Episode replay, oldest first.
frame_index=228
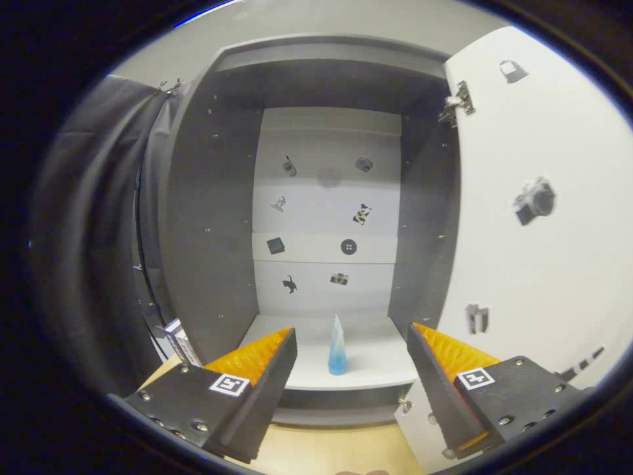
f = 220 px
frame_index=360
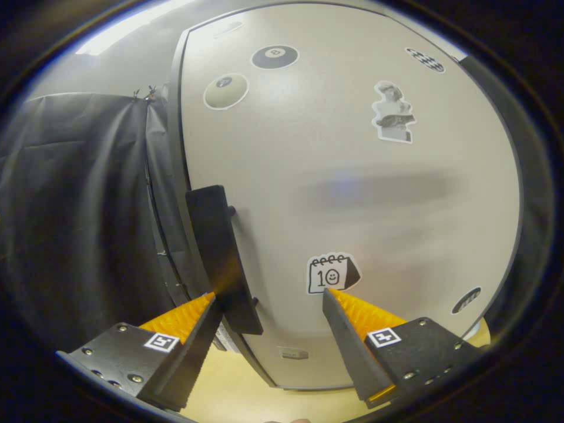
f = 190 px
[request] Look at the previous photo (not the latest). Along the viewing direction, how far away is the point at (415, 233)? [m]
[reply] I'd estimate 0.39 meters.
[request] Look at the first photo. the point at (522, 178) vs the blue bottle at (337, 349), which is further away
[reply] The blue bottle at (337, 349) is the farther one.
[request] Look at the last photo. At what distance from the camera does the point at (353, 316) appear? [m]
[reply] 0.09 meters from the camera.
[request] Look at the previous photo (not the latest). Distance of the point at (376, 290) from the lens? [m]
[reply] Maybe 0.51 meters.
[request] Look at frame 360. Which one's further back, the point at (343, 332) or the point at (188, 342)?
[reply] The point at (343, 332).
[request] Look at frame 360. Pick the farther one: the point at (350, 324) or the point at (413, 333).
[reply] It would be the point at (350, 324).
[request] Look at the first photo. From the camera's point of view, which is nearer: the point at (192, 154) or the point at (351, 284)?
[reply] the point at (192, 154)
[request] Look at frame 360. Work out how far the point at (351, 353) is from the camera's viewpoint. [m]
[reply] Depth: 0.07 meters.
